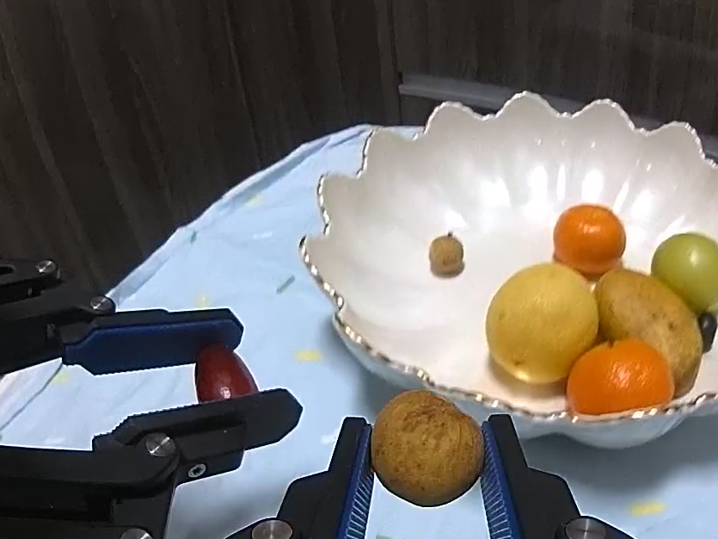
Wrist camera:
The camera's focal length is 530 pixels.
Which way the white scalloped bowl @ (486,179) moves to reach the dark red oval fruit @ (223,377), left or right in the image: left.
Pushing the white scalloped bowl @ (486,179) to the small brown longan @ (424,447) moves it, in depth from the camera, closer
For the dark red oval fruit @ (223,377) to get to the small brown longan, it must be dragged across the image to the right.
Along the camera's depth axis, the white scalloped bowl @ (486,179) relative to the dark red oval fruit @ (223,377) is farther.
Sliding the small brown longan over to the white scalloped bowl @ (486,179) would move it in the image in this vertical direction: up.
